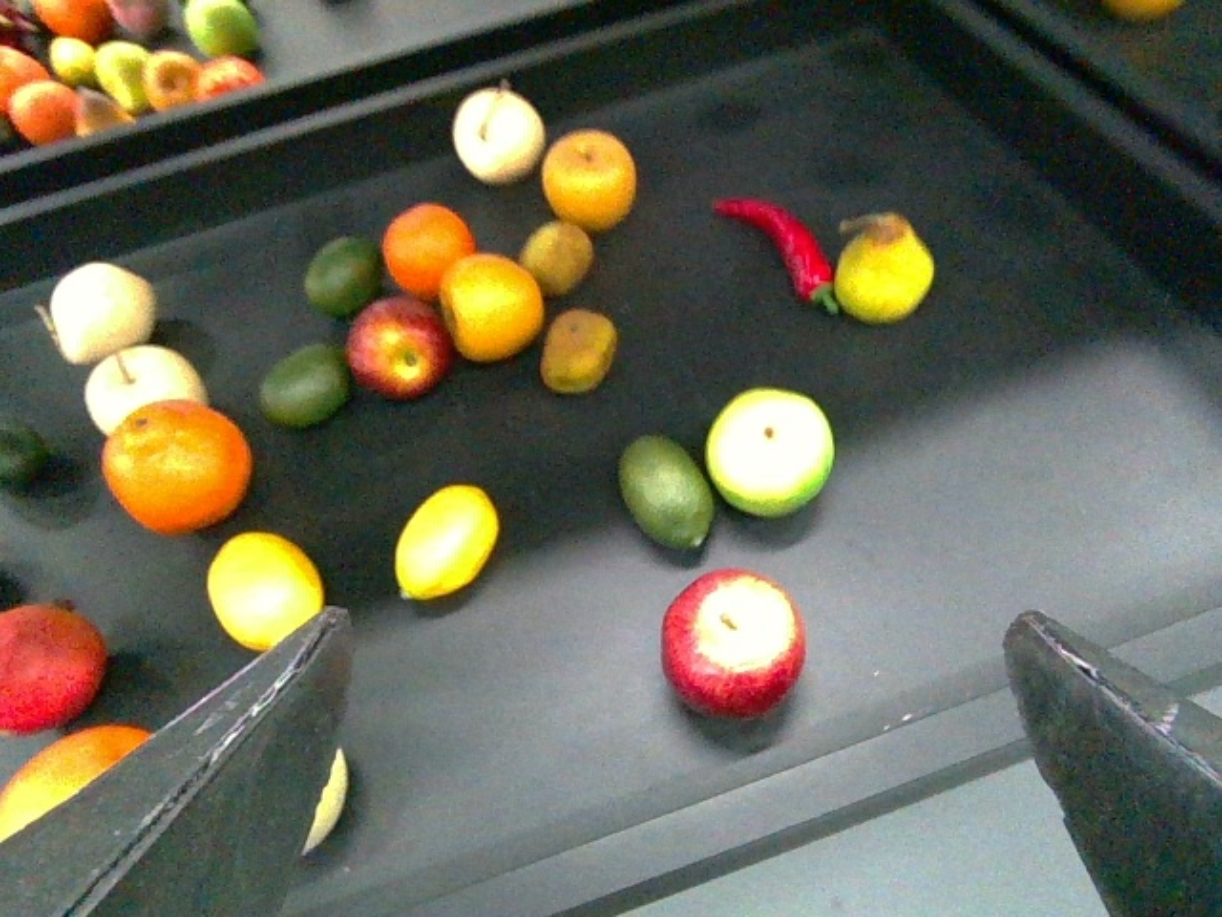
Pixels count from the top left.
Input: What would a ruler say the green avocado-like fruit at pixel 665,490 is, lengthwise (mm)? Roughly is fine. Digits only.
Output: 87
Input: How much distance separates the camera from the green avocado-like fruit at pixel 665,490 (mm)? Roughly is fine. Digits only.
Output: 501
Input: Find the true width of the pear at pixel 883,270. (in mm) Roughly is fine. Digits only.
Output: 76
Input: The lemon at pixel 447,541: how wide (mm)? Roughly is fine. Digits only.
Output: 84
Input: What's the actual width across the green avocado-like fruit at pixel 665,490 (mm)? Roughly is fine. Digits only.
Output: 55
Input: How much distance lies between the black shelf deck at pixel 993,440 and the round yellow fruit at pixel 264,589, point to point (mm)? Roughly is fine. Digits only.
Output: 508
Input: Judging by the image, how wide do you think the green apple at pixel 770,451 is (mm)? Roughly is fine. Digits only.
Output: 84
